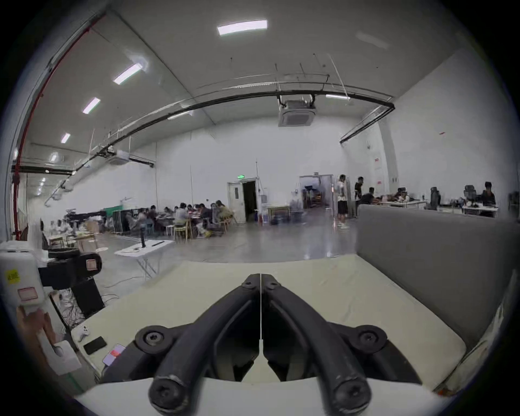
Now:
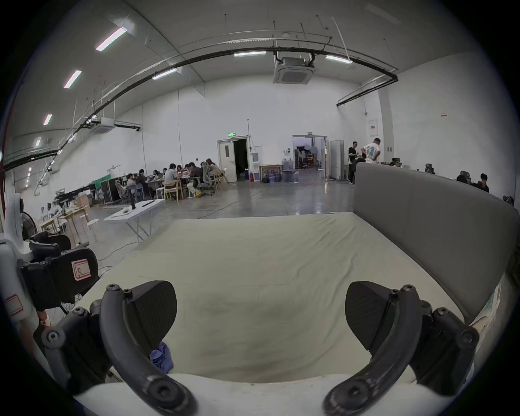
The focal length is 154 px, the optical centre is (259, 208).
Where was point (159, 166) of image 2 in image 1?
[170, 204]
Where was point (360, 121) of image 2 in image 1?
[363, 156]
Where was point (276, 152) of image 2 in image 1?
[283, 193]
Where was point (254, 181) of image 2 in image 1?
[262, 222]
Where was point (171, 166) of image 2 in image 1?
[182, 205]
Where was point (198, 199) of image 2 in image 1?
[207, 239]
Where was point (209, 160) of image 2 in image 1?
[218, 202]
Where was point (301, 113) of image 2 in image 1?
[307, 154]
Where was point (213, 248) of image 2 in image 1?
[217, 292]
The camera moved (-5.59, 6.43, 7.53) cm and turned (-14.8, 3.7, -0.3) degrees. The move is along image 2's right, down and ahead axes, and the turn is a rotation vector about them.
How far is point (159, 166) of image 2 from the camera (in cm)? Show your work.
Match in image 1: (170, 204)
Lens distortion: too large to triangulate
Depth by eye ~ 698.3 cm
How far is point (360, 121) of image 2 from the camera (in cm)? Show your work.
Match in image 1: (363, 156)
Lens distortion: too large to triangulate
Depth by eye ~ 611.6 cm
